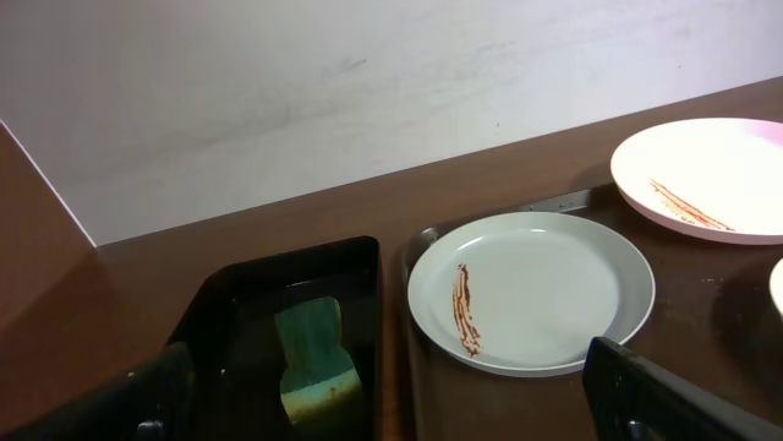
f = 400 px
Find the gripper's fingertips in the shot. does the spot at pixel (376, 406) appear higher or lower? lower
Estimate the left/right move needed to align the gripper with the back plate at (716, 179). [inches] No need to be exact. right by 12 in
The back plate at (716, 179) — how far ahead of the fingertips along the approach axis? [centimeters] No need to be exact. 29 cm
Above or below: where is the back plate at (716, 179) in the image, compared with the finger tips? above
